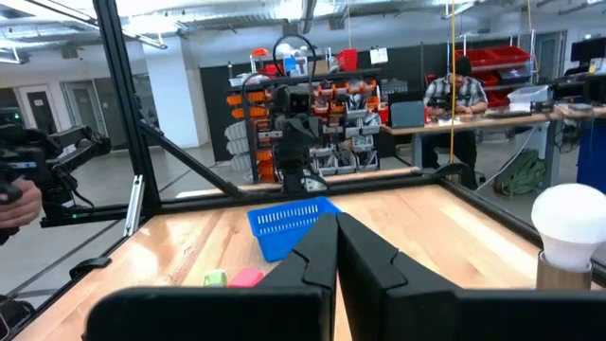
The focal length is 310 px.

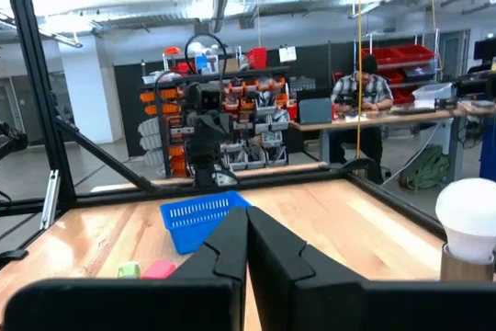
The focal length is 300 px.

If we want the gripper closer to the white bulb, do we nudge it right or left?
right

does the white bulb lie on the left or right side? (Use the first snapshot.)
right

